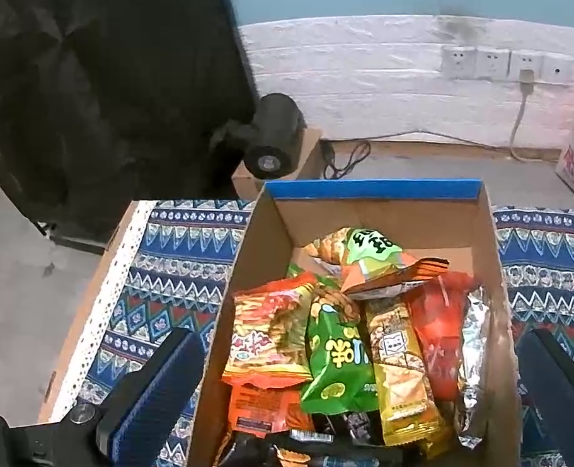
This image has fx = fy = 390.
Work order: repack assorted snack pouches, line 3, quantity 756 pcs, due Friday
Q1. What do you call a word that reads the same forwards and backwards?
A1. a palindrome

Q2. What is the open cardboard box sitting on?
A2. a patterned blue and white cloth

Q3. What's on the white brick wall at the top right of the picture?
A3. It's a row of white power outlets with a cord plugged in.

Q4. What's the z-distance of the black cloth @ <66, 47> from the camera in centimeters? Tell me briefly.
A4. The depth is 46.1 centimeters.

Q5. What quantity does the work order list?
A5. 756 pcs

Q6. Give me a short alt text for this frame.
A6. An open cardboard box of colorful snack packets seen from above between dark gripper fingers.

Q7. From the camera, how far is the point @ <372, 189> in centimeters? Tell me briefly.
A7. The depth is 37.0 centimeters.

